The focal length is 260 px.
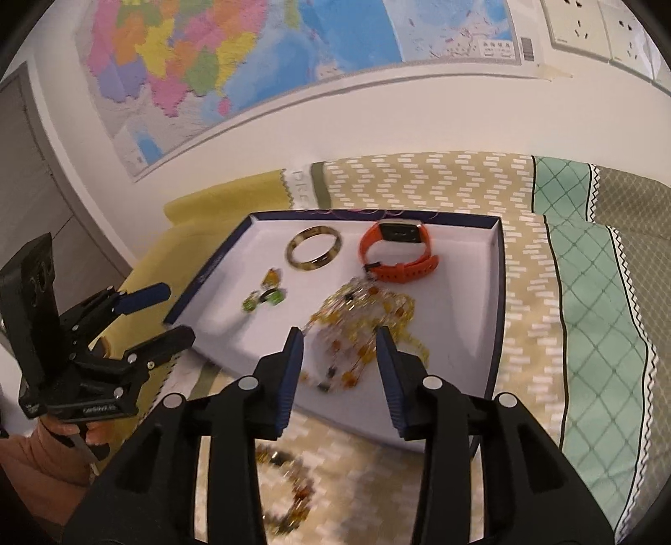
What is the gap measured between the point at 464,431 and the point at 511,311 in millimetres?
144

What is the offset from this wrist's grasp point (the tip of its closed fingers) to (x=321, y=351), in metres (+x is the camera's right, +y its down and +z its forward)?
(-0.014, 0.026, 0.060)

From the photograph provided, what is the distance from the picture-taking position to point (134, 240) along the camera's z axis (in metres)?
0.952

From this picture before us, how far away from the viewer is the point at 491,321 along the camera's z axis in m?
0.154

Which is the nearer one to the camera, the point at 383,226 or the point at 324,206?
the point at 383,226

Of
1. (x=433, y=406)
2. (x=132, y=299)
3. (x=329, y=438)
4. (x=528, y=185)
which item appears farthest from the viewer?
(x=528, y=185)

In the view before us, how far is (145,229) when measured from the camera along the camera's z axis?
2.588 feet

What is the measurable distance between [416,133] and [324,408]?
0.983ft

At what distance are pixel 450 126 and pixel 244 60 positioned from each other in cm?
28.7

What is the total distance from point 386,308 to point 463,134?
0.733ft

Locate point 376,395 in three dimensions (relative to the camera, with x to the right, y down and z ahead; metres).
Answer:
(0.025, 0.083, 0.153)

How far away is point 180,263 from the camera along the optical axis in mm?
371

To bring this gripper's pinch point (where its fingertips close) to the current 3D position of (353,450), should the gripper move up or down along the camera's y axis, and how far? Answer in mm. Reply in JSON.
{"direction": "down", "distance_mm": 77}

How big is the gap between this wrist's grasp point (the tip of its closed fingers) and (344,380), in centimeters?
5.3

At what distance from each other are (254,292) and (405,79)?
0.947 feet

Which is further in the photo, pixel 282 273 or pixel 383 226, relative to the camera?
pixel 282 273

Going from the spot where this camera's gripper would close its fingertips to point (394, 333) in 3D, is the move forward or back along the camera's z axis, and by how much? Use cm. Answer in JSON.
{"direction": "forward", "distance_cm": 4.6}

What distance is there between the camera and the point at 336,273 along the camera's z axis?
0.241 meters

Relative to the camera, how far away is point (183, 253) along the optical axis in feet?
1.286

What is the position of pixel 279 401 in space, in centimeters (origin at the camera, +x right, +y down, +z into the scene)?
(-1.8, 4.1, 7.1)

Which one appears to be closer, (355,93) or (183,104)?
(355,93)

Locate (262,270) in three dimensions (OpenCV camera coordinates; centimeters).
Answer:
(-8.4, 0.1, 28.0)

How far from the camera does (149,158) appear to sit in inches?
18.60

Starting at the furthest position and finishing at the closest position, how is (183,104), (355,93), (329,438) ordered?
(183,104), (355,93), (329,438)

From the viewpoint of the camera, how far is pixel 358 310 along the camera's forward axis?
0.189 m

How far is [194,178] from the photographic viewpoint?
47.3 centimetres

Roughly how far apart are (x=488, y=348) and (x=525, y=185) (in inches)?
8.30
